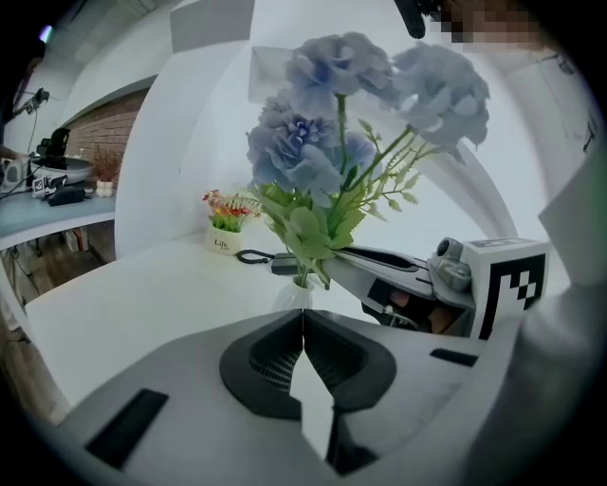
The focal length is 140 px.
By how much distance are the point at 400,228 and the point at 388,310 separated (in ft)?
1.882

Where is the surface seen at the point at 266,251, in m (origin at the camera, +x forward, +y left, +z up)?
(0.548, 0.146, -0.040)

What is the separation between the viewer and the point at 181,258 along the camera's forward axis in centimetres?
31.2

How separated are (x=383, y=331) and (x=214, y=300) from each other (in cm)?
30.0

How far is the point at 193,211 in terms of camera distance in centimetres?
42.9

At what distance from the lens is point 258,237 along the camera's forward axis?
53.7 centimetres

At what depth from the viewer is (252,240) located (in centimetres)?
53.9

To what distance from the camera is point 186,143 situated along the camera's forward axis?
0.287 m

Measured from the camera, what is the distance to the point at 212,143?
37.6 centimetres

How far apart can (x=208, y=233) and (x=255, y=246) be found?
18.5 cm

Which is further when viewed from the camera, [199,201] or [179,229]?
[199,201]

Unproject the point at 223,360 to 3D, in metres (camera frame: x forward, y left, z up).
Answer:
(0.046, 0.034, -0.051)

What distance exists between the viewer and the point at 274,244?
0.543m

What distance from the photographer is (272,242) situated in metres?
0.541

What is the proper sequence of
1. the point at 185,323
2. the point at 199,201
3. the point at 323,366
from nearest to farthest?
the point at 323,366
the point at 185,323
the point at 199,201

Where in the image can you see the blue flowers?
[321,133]

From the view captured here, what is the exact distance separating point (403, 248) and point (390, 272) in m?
0.593

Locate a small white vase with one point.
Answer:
(296,296)

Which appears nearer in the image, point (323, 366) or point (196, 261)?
point (323, 366)
